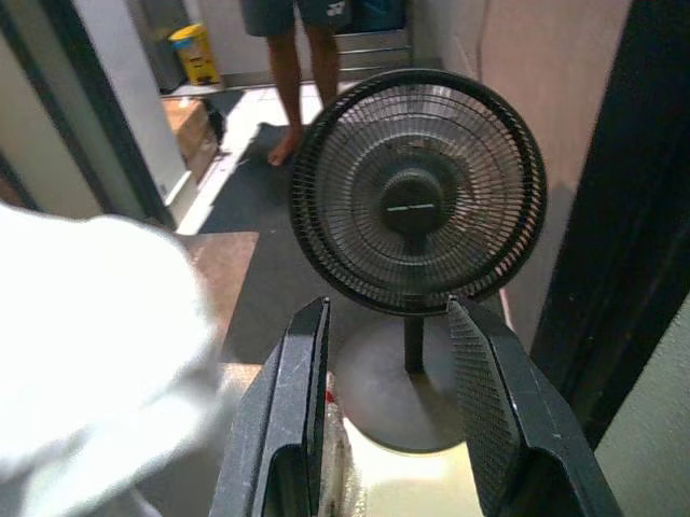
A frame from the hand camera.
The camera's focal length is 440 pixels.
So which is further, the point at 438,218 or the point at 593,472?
point at 438,218
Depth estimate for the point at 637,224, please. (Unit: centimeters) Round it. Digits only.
32
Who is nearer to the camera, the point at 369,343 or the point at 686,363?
point at 686,363
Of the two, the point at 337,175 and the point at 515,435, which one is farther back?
point at 337,175
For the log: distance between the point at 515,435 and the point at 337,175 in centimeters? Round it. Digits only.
53
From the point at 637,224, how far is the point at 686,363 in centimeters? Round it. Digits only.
11
